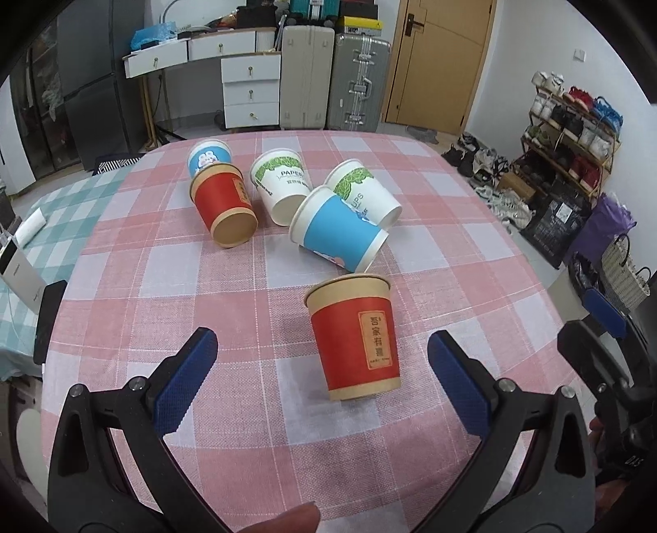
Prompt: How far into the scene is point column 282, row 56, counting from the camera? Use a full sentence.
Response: Point column 282, row 56 sits 109.1 cm from the camera.

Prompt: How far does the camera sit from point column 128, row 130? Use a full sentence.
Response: The distance between the lens and point column 128, row 130 is 116.9 cm.

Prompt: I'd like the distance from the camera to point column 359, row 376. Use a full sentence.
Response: The camera is separated from point column 359, row 376 by 14.9 cm.

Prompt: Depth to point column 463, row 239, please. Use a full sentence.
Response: Point column 463, row 239 sits 32.8 cm from the camera.

